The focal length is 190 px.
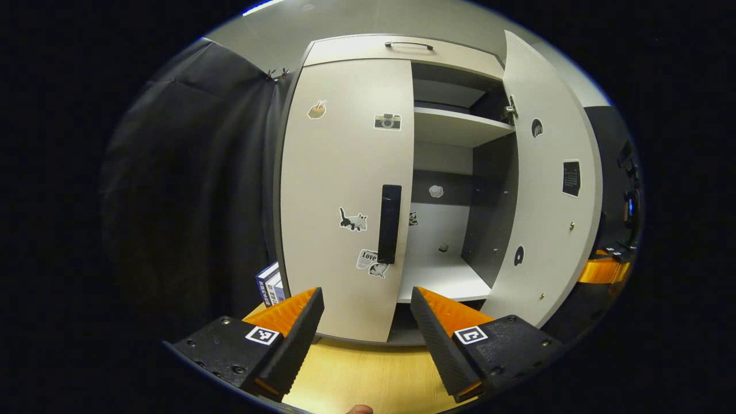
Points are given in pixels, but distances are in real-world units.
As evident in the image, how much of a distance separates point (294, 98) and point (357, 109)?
14.8cm

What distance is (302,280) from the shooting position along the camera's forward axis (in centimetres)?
34.9

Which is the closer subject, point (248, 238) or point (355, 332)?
point (355, 332)

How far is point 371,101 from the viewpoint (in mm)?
289

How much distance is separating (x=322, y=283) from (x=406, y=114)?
40.9 cm

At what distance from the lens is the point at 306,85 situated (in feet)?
0.960

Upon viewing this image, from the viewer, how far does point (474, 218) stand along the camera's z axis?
1.754 feet

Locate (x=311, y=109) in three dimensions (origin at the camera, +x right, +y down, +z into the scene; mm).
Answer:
(-118, -211, 299)

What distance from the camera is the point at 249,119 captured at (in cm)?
61.6

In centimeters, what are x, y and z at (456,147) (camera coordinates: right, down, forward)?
(28.6, -22.3, 55.6)

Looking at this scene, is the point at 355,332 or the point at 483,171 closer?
the point at 355,332

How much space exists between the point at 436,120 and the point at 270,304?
2.581ft

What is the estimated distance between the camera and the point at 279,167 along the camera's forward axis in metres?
0.312

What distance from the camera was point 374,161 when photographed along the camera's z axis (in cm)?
30.2

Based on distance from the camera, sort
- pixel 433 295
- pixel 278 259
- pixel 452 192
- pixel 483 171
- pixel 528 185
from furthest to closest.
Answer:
pixel 452 192 > pixel 483 171 > pixel 278 259 > pixel 528 185 > pixel 433 295

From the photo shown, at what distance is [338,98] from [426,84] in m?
0.284

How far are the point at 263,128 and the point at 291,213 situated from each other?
0.712 meters

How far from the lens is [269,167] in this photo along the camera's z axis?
29.80 inches

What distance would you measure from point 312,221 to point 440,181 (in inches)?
17.52

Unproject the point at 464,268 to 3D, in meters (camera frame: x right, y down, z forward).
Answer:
(0.293, 0.230, 0.506)

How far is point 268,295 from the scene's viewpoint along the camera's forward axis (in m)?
0.467

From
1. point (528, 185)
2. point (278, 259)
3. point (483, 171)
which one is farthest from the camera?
point (483, 171)

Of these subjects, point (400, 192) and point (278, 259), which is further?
point (278, 259)
